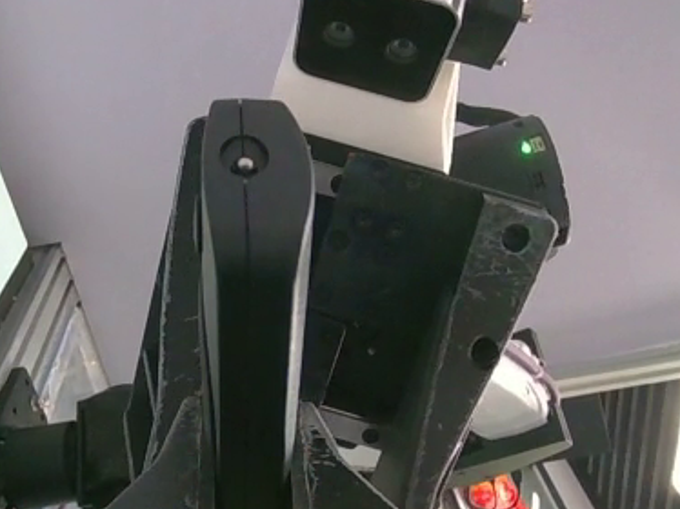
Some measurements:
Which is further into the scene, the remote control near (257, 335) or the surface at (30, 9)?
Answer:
the surface at (30, 9)
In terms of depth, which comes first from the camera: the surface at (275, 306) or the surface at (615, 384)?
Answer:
the surface at (275, 306)
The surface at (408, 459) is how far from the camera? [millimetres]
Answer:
approximately 183 mm
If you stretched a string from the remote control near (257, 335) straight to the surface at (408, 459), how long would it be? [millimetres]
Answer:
approximately 111 mm
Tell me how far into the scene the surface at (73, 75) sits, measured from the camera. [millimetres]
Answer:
approximately 679 mm
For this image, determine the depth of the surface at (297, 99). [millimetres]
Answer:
approximately 220 mm
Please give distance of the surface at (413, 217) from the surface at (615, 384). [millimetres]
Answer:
approximately 815 mm
